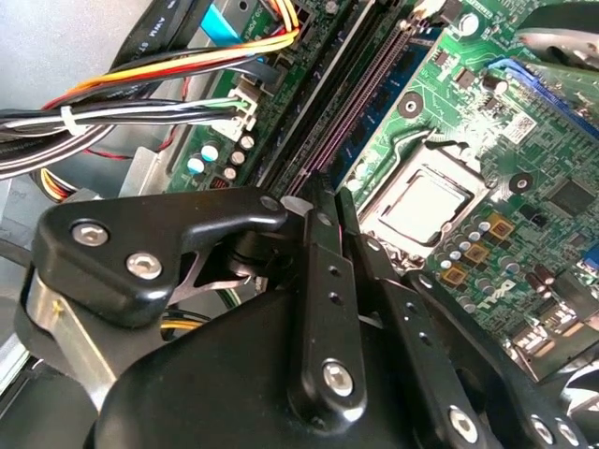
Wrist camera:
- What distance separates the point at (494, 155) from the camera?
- 0.182 m
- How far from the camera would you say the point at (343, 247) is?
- 0.132 m
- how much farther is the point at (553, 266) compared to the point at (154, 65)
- 0.105 m
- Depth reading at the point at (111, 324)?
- 0.070 m
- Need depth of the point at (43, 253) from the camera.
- 0.069 m
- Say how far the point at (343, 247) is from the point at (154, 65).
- 0.085 m
